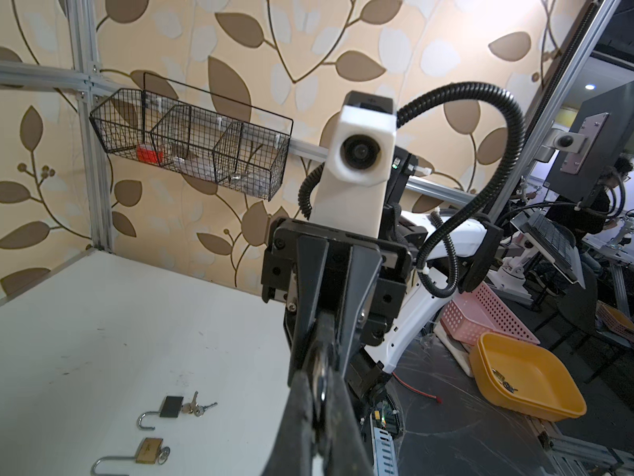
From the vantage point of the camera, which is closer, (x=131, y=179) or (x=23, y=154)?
(x=23, y=154)

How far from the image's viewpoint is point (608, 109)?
51.4 cm

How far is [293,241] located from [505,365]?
0.84 m

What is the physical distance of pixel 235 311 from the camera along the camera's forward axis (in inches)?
27.49

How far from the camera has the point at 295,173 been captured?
0.70 meters

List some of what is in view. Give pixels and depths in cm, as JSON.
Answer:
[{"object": "keys", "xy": [198, 408], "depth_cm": 47.9}, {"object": "brass-coloured padlock", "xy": [151, 449], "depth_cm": 40.8}, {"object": "black padlock", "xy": [174, 405], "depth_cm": 47.1}]

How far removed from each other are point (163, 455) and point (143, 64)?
74.6 centimetres

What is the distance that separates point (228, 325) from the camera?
0.66m

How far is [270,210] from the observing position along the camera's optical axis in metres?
0.75

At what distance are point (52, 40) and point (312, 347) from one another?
822 millimetres

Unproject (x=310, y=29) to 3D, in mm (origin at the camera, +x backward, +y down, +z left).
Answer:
(-571, -418, 13)

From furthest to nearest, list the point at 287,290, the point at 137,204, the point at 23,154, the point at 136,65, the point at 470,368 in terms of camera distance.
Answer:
the point at 137,204 → the point at 470,368 → the point at 136,65 → the point at 23,154 → the point at 287,290

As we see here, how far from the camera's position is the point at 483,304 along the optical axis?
3.306 feet

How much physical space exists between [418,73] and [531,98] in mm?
256

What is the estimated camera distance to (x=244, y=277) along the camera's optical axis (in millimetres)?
846

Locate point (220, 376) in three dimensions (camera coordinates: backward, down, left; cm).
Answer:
(-54.4, 26.5, 19.7)

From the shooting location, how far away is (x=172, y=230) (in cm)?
80.1

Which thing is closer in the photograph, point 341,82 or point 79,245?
point 341,82
